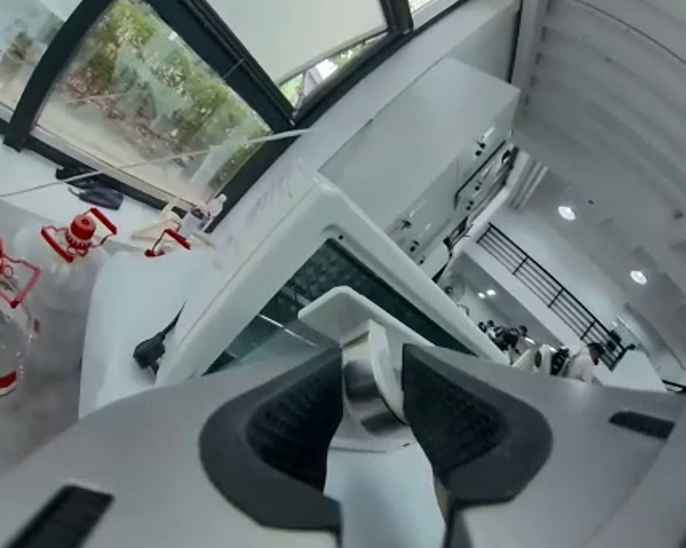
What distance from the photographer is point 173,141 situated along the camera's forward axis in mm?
857

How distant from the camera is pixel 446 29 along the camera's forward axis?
2.712 ft

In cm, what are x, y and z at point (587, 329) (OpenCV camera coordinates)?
(618.6, 177.3, 457.4)

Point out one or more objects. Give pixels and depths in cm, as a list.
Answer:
- white bar handle [340, 310]: 13.3 cm

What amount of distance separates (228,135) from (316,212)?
1.152 metres

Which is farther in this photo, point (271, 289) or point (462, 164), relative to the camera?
point (462, 164)

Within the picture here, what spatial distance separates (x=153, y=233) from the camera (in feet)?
2.478

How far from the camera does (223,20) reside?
57.1 centimetres

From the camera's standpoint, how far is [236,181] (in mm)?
1080

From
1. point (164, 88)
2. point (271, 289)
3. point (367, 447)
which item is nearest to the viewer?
point (271, 289)

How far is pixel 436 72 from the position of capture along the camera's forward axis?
32.44 inches

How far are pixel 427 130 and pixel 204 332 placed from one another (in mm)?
983

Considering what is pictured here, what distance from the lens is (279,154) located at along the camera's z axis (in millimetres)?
1097

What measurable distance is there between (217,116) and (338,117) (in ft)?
1.830

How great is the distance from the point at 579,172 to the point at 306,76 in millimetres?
2421

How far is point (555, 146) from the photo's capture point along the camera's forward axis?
62.14 inches

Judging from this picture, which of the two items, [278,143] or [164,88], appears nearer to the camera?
[164,88]

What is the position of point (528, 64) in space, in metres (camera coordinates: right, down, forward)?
(1.409, -1.557, 1.101)
